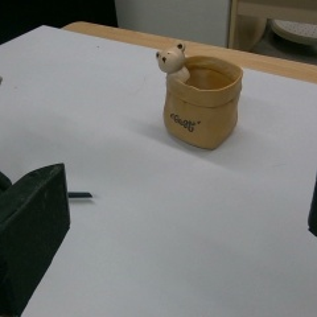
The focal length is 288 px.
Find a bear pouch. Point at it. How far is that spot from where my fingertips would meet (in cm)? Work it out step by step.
Where the fingertips would meet: pixel (186, 175), depth: about 11.2 cm
Bear pouch: pixel (202, 106), depth: about 28.0 cm
Forward = object depth - fingertip depth = 28.0 - 11.2 = 16.8 cm
Right of the fingertips: about 3.0 cm
Down from the fingertips: about -5.7 cm
Distance = sqrt(forward^2 + right^2 + down^2) = sqrt(16.8^2 + 3.0^2 + (-5.7)^2) = 18.0 cm
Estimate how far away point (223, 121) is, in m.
0.297
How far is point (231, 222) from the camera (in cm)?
25.1
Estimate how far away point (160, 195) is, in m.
0.278
